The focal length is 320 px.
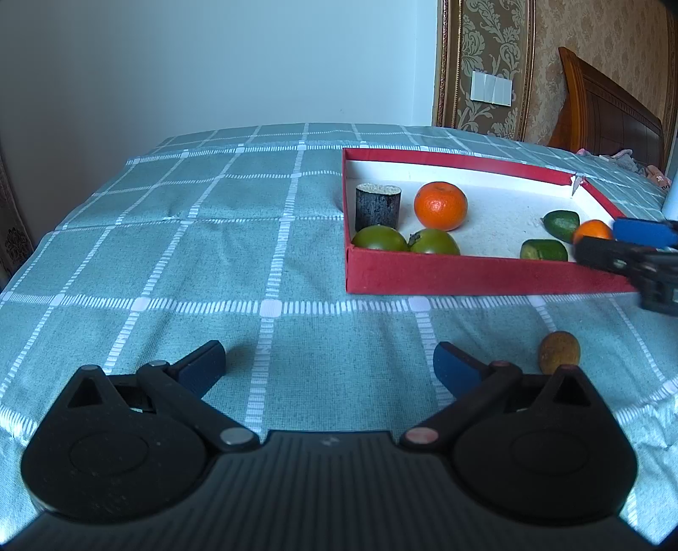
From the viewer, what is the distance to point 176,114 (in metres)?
0.655

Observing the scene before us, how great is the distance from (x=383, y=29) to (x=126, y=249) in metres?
0.808

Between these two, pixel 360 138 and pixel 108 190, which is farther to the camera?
pixel 360 138

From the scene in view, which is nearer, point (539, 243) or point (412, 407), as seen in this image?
point (412, 407)

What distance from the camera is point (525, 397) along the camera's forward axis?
8.0 cm

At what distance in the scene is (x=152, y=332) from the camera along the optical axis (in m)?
0.165

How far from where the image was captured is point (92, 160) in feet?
2.075

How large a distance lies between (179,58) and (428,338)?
79.3 centimetres

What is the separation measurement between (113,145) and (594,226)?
0.946 meters

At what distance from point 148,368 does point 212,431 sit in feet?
0.130

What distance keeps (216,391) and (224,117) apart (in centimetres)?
74.4

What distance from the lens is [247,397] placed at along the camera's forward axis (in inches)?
5.43

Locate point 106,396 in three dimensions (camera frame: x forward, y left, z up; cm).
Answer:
(6.5, 6.1, -3.5)

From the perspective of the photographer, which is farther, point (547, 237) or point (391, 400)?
point (547, 237)

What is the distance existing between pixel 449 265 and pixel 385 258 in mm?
38

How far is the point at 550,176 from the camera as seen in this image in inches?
12.51

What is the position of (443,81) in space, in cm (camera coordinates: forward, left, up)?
(69.2, -30.0, 49.3)

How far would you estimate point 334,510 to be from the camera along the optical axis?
40mm

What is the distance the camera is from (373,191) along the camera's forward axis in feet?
0.750

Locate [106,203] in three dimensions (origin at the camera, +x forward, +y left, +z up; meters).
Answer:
(0.313, 0.275, 0.079)

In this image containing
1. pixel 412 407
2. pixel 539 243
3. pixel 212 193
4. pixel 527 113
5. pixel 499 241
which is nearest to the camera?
pixel 412 407

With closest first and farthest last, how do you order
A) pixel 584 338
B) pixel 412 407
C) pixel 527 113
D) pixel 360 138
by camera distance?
pixel 412 407, pixel 584 338, pixel 360 138, pixel 527 113

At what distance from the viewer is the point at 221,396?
0.137 meters
